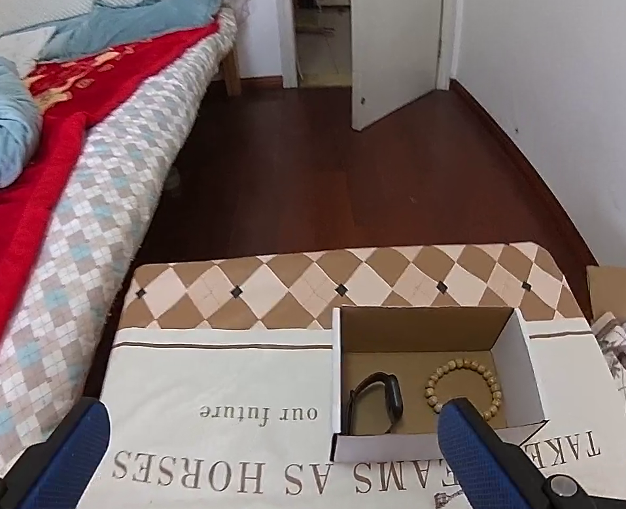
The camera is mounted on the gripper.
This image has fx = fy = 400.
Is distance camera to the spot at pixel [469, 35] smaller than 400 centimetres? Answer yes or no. yes
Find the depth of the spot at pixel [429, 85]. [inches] Around 80.1 inches.
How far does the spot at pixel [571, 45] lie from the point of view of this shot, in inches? Maybe 38.4 inches.
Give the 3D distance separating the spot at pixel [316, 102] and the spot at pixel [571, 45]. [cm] Approximately 127.3 centimetres.
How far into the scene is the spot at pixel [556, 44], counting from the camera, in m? Somewhere near 1.057 metres.
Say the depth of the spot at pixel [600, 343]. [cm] Somewhere near 66.2 centimetres.
